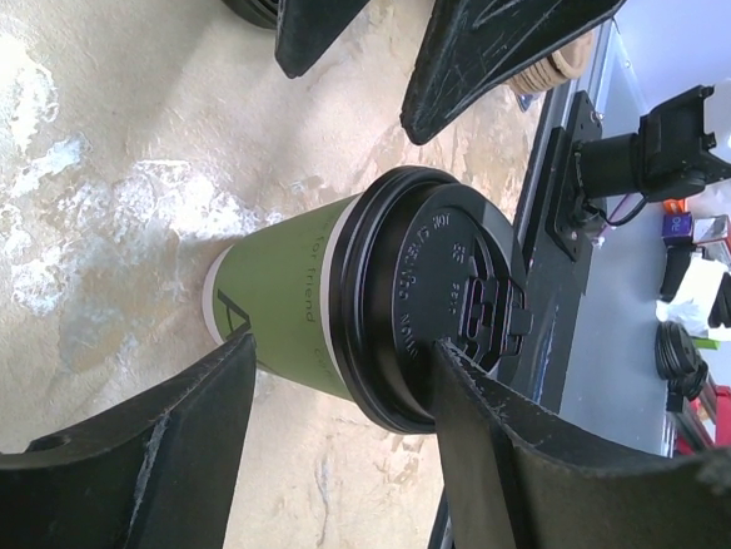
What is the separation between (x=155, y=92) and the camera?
21.0 cm

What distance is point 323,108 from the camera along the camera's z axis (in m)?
0.282

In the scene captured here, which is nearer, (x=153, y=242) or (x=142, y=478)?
(x=142, y=478)

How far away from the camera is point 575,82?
561 mm

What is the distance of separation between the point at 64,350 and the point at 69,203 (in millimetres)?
56

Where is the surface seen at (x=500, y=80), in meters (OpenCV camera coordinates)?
(0.043, -0.062, 0.154)

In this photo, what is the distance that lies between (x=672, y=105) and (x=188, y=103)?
1.432ft

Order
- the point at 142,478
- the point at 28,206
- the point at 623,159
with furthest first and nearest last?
the point at 623,159 > the point at 28,206 > the point at 142,478

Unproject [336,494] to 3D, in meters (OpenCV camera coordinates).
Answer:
(-0.017, 0.125, 0.279)

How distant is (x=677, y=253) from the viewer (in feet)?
2.586

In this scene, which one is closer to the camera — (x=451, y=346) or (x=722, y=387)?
(x=451, y=346)

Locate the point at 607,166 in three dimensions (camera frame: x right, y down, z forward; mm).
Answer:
(250, -112, 497)

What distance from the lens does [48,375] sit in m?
0.179

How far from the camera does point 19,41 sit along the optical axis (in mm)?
175

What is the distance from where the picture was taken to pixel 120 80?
0.200 m

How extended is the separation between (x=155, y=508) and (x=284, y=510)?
195 mm

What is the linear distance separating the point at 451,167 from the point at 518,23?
231 mm

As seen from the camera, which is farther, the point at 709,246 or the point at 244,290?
the point at 709,246

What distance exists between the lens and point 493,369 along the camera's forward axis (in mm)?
175

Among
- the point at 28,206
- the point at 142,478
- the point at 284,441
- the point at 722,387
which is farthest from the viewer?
the point at 722,387

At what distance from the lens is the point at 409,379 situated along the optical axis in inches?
5.49

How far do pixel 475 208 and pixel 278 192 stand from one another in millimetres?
123

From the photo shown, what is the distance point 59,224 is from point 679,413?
88.7 cm
